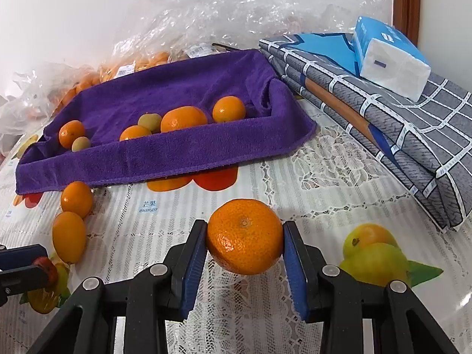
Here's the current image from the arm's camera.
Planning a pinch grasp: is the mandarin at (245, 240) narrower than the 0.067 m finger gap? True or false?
true

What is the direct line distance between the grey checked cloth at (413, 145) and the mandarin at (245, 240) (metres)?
0.135

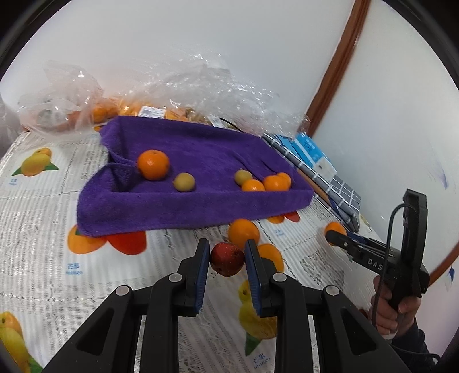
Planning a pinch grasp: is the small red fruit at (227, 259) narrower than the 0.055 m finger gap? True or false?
true

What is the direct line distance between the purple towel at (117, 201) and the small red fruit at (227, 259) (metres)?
0.100

